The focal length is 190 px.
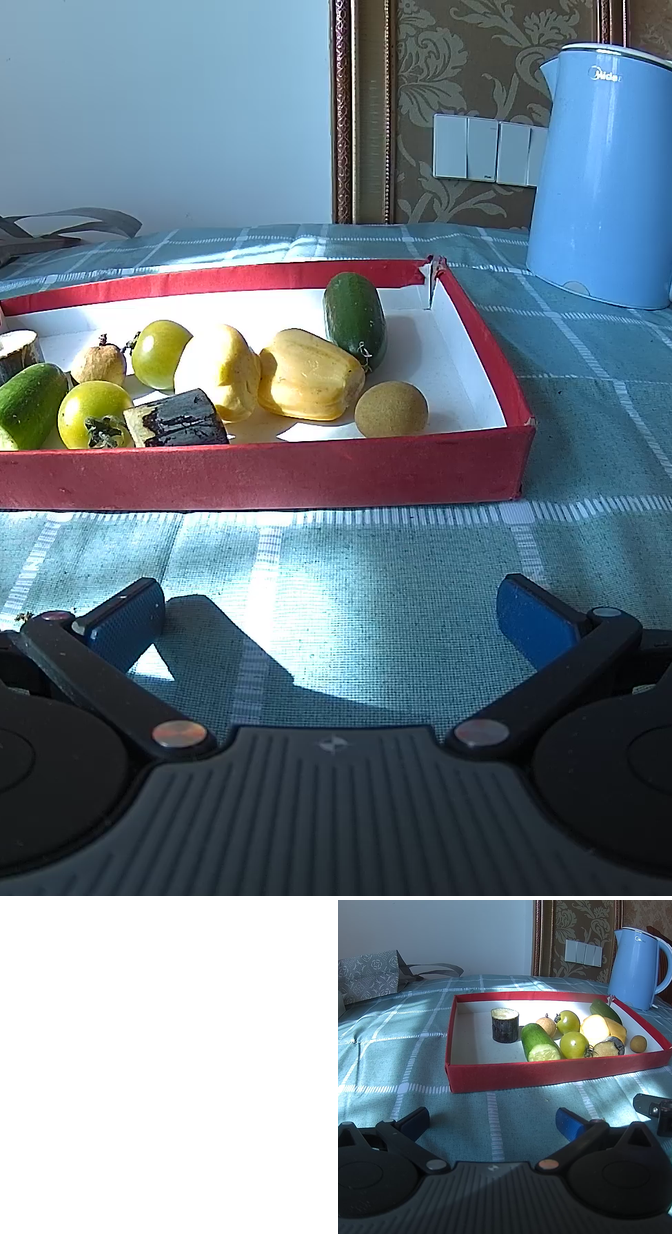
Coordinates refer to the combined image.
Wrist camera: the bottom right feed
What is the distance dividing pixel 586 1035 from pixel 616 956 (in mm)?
405

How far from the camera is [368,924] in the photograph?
447 mm

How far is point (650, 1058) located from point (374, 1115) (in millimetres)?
311

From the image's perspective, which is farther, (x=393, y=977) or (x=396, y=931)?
(x=396, y=931)

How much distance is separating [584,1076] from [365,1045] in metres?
0.29

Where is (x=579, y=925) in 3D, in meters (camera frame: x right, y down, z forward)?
(0.291, -0.533, 0.539)

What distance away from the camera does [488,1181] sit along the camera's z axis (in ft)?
0.16

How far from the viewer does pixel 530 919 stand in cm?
52.4

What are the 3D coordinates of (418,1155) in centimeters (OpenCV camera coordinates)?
(-3.4, 3.6, 6.6)

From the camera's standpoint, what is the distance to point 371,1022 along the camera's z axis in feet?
0.95

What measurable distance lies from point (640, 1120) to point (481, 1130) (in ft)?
0.51

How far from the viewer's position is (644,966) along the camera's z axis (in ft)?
1.21

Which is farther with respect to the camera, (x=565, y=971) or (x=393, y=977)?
(x=565, y=971)

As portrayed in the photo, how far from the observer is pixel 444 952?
1.934ft

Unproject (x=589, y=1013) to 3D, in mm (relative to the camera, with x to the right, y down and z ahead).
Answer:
(160, -99, 329)

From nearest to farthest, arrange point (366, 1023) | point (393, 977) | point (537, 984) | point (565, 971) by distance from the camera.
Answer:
1. point (366, 1023)
2. point (393, 977)
3. point (537, 984)
4. point (565, 971)

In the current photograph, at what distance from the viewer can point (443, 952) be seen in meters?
0.59

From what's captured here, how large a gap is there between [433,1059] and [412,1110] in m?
0.07

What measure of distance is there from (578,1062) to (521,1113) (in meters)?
0.07

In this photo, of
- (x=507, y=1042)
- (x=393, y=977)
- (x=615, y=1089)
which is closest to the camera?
(x=615, y=1089)

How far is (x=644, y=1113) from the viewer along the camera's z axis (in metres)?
0.14

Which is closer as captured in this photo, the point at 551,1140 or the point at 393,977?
the point at 551,1140

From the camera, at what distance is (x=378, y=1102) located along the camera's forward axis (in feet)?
0.50
